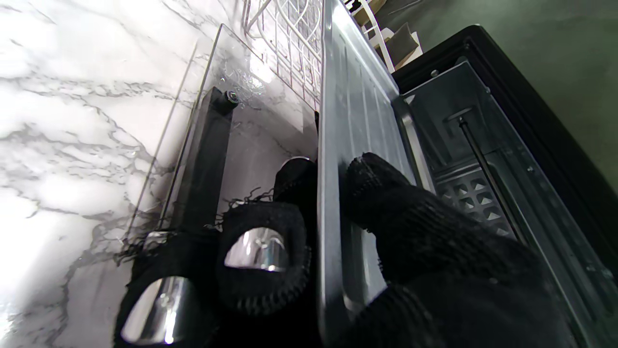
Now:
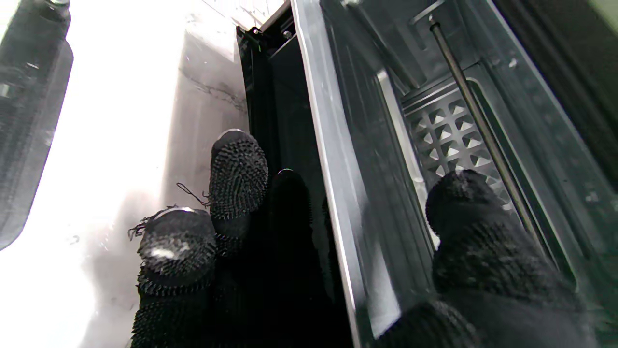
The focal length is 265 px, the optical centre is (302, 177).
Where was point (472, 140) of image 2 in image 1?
[492, 213]
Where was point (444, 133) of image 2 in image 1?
[467, 205]
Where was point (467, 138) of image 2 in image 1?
[487, 212]
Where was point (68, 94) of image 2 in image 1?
hidden
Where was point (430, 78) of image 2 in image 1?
[455, 158]
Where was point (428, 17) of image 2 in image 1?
[459, 118]
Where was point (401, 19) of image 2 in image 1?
[438, 118]
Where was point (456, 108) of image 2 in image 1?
[477, 185]
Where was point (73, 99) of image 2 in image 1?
hidden
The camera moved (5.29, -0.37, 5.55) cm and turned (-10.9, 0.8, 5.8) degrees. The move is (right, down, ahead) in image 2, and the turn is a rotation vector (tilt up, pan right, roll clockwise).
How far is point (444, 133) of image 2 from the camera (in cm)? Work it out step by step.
Same point in image 1: (467, 205)
Lens distortion: small
Corrected for the turn = (467, 205) rotated by (10.9, -0.8, -5.8) degrees = (462, 138)
Disparity in x = 462 − 444 = 18 px
Pixels from centre = 462 − 302 = 160 px
Depth = (focal length × move right − pixels from centre × move ahead) ÷ disparity = (265 × 5.29 − 160 × 5.55) ÷ 18 = (1401.85 − 888) ÷ 18 = 513.85 ÷ 18 = 28.5 cm
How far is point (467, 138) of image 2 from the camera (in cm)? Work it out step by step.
Same point in image 1: (487, 212)
Lens distortion: small
Corrected for the turn = (487, 212) rotated by (10.9, -0.8, -5.8) degrees = (482, 143)
Disparity in x = 482 − 467 = 15 px
Pixels from centre = 482 − 302 = 180 px
Depth = (focal length × move right − pixels from centre × move ahead) ÷ disparity = (265 × 5.29 − 180 × 5.55) ÷ 15 = (1401.85 − 999) ÷ 15 = 402.85 ÷ 15 = 26.9 cm
